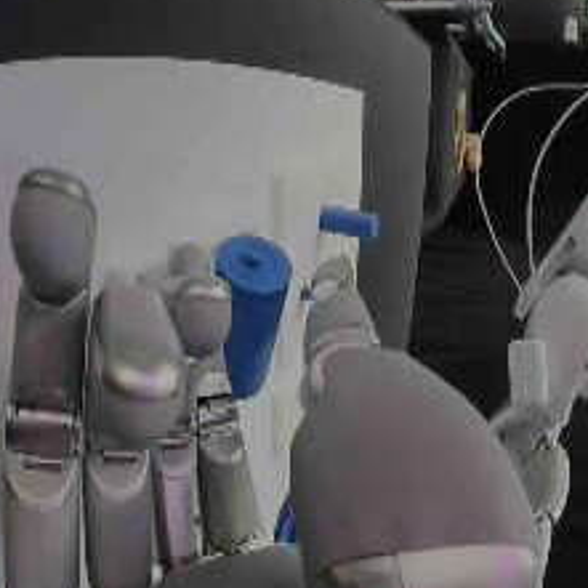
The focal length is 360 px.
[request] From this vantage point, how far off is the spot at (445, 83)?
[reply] 50.7 inches
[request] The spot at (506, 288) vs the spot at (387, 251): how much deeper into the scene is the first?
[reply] 62.2 inches
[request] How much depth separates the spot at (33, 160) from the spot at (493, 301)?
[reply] 73.0 inches
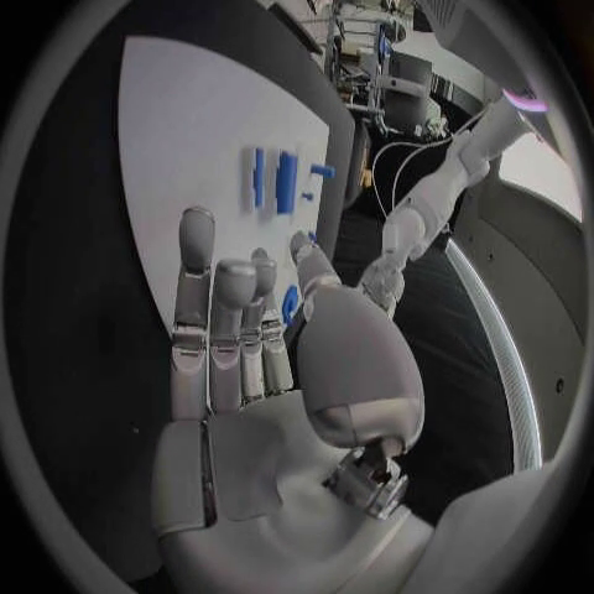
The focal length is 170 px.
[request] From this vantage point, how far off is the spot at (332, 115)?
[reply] 12.1 inches
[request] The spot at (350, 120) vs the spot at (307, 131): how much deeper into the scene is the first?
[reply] 8.9 inches
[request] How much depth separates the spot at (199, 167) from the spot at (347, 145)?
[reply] 15.7 inches
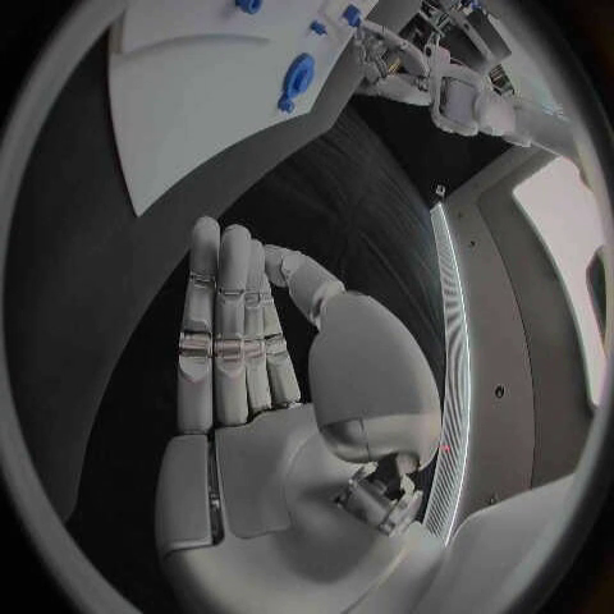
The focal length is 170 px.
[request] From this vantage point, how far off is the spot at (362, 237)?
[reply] 41.8 inches
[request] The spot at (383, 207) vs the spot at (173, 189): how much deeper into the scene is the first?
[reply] 47.8 inches
